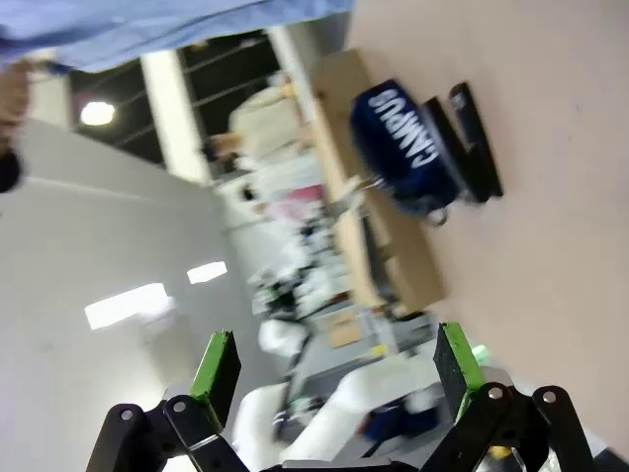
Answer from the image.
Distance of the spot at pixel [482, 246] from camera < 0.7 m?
yep
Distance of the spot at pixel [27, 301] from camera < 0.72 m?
nope
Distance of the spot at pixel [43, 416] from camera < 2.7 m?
yep
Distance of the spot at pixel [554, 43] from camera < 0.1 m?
nope
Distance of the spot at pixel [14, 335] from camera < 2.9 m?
yep
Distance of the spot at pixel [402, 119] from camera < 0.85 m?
yep
